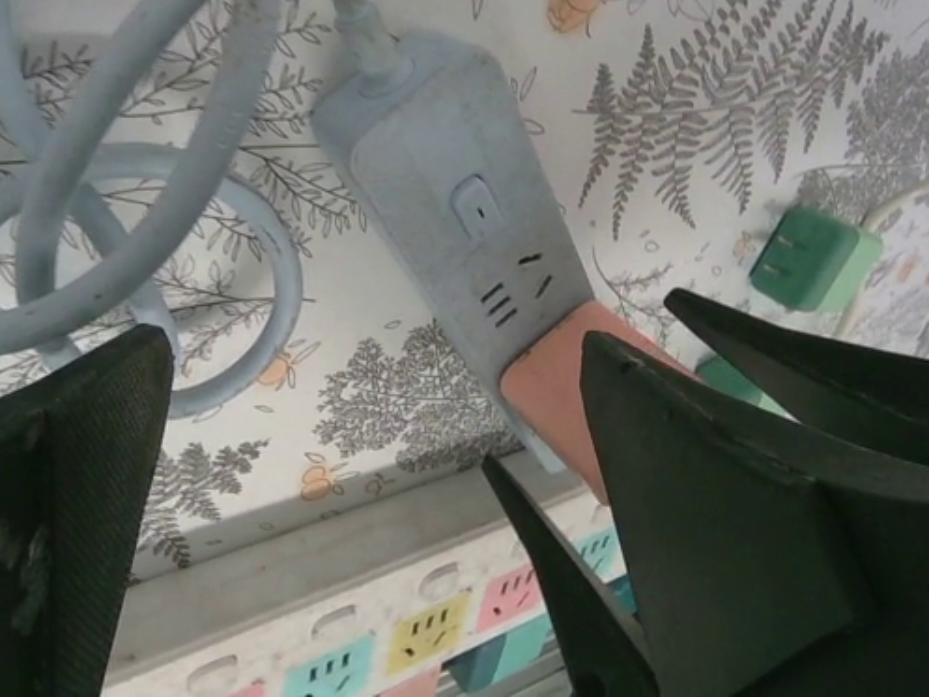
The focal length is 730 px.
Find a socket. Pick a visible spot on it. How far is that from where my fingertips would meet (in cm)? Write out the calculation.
Where the fingertips would meet: at (372, 342), depth ≈ 14.9 cm
Socket: at (434, 154), depth ≈ 17.3 cm
Ahead = object depth − fingertip depth = 17.3 − 14.9 = 2.4 cm
Right of the fingertips ≈ 1.5 cm
Down from the fingertips ≈ -4.1 cm
Distance = √(ahead² + right² + down²) = √(2.4² + 1.5² + (-4.1)²) = 5.0 cm
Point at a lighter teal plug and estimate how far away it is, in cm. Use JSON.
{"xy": [815, 262], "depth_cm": 30.8}
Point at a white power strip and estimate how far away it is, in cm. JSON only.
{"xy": [217, 626], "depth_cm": 22.0}
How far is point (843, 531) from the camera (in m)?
0.064
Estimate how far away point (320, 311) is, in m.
0.216
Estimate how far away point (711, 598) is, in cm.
8.9
